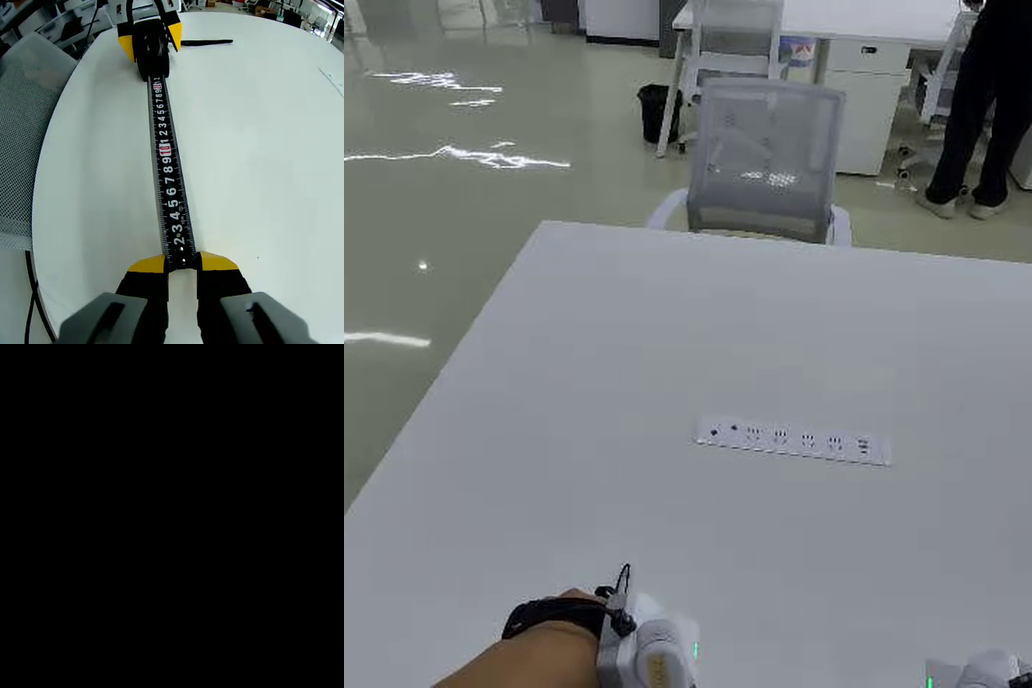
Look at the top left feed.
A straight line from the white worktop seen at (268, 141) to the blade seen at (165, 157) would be 11 centimetres long.
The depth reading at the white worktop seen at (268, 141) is 15 centimetres.
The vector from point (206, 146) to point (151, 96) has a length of 9 centimetres.
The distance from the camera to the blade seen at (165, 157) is 15 centimetres.
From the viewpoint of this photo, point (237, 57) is 22 centimetres away.
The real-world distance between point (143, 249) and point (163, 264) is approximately 5 centimetres.
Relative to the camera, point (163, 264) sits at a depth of 9 centimetres.
